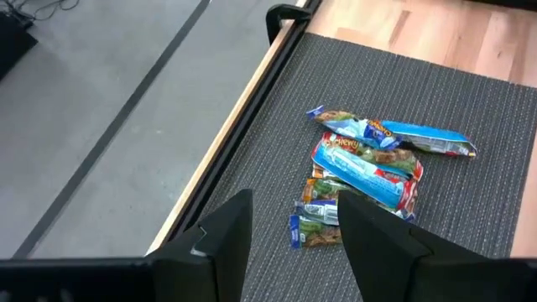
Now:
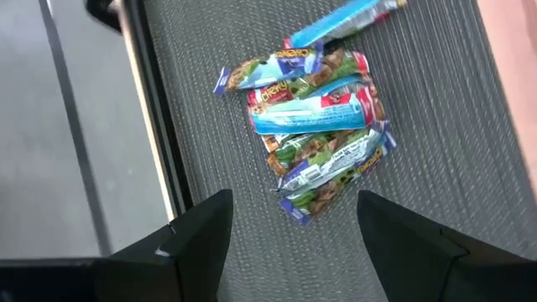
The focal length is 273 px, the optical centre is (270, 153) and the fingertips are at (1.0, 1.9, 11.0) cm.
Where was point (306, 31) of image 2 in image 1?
[396, 124]
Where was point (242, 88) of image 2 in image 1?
[325, 125]
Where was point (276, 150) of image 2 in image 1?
[318, 179]
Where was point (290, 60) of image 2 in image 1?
[375, 131]
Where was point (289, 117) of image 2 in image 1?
[346, 164]
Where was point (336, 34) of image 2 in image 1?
[414, 140]
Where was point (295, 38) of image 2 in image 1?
[386, 123]
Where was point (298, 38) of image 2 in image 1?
[387, 124]
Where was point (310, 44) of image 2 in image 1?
[395, 133]
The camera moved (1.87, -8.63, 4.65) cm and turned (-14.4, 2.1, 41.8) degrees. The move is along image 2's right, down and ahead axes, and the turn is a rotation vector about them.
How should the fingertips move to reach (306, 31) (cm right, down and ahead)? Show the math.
In image 1: (396, 124)
Lens distortion: small
With the camera's turn undone = (396, 124) rotated by (14.4, -2.1, -41.8) degrees = (316, -24)
Disparity in y = -24 - 31 = -55 px
Pixels from centre = -24 - 153 = -177 px
Depth = (focal length * move down - pixels from centre * move ahead) / disparity = (273 * (-8.63) - (-177) * 4.65) / (-55) = (-2355.99 - (-823.05)) / (-55) = -1532.94 / (-55) = 27.9 cm
Right of the camera = (x - centre x) * depth / focal length = (306 - 270) * 27.9 / 273 = 3.7 cm
Down from the camera = (y - centre y) * depth / focal length = (31 - 153) * 27.9 / 273 = -12.5 cm
Offset = (right, down, depth) - fingertips = (3.7, -12.5, 27.9) - (1.0, 1.9, 11.0) = (2.7, -14.4, 16.9) cm
If I closed now, would that point be between the fingertips? no
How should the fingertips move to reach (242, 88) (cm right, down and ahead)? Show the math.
In image 1: (325, 125)
Lens distortion: small
With the camera's turn undone = (325, 125) rotated by (14.4, -2.1, -41.8) degrees = (259, 30)
Disparity in y = 30 - 88 = -58 px
Pixels from centre = 30 - 153 = -123 px
Depth = (focal length * move down - pixels from centre * move ahead) / disparity = (273 * (-8.63) - (-123) * 4.65) / (-58) = (-2355.99 - (-571.95)) / (-58) = -1784.04 / (-58) = 30.8 cm
Right of the camera = (x - centre x) * depth / focal length = (242 - 270) * 30.8 / 273 = -3.2 cm
Down from the camera = (y - centre y) * depth / focal length = (88 - 153) * 30.8 / 273 = -7.3 cm
Offset = (right, down, depth) - fingertips = (-3.2, -7.3, 30.8) - (1.0, 1.9, 11.0) = (-4.2, -9.2, 19.8) cm
If I closed now, would that point be between the fingertips? no
